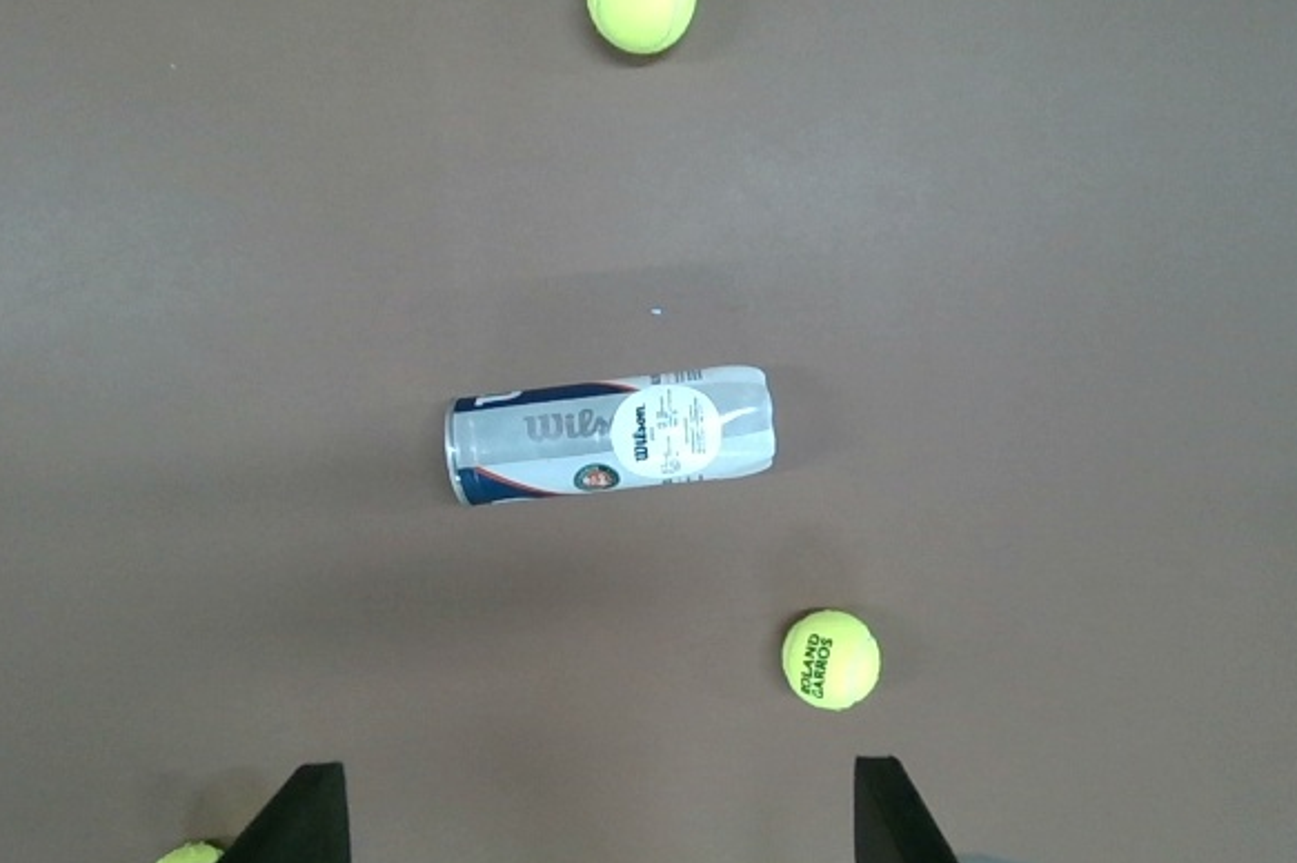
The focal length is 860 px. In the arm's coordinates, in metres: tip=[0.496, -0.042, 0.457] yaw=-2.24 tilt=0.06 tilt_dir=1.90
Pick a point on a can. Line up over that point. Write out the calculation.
Can: at (677, 428)
Going straight down, the gripper lands at: (657, 449)
Error right in the image ≈ 0.012 m
Error up in the image ≈ 0.014 m
Image right, in the arm's axes = (cos(yaw), sin(yaw)) = (cos(-2.24), sin(-2.24)) = (-0.620, -0.784)
Image up, in the arm's axes = (-sin(yaw), cos(yaw)) = (0.784, -0.620)
Move = error right · image right + error up · image up = 0.012 · (-0.620, -0.784) + 0.014 · (0.784, -0.620) = (0.004, -0.018) m
New position = tip + move = (0.496, -0.042) + (0.004, -0.018) = (0.500, -0.060) m
Length of the move = √(0.004² + (-0.018)²) = 0.018 m
Lined up before the move (within 0.02 m)? 0.018 < 0.02, so yes
